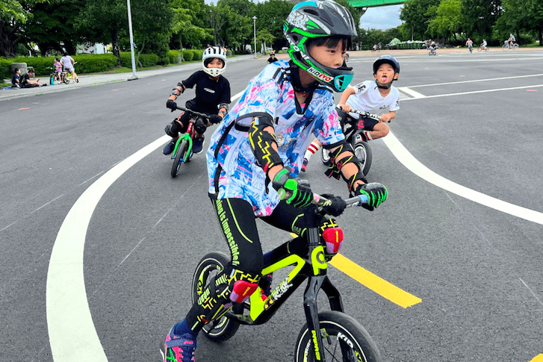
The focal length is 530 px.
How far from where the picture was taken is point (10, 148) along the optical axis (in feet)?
34.6

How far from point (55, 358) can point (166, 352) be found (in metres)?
0.79

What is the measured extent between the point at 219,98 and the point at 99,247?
154 inches

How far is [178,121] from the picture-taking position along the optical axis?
27.3 ft

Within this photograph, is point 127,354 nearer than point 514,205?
Yes

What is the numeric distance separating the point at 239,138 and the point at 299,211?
0.52 metres

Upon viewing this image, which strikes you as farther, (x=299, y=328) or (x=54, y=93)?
(x=54, y=93)

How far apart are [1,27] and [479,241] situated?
52148mm

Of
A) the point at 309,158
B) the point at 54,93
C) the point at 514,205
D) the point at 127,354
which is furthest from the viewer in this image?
the point at 54,93

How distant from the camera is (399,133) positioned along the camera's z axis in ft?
36.4

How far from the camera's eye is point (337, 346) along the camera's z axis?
257cm

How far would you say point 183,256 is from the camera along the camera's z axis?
484cm

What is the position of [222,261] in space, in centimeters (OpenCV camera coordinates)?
(-30, 49, 327)

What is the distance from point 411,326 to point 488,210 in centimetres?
288

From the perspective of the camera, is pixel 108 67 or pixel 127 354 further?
pixel 108 67

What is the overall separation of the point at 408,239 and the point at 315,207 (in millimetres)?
2752

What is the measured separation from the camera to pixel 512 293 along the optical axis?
13.1 feet

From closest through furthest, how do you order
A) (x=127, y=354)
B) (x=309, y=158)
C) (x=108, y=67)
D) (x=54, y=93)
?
(x=127, y=354), (x=309, y=158), (x=54, y=93), (x=108, y=67)

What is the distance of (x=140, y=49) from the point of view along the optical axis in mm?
51434

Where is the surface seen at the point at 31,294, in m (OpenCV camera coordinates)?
(-1.86, 0.88, 4.18)

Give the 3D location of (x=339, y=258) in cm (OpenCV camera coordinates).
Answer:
(61, 69, 476)

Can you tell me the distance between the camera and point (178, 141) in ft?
26.8

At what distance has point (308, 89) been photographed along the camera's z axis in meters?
2.81
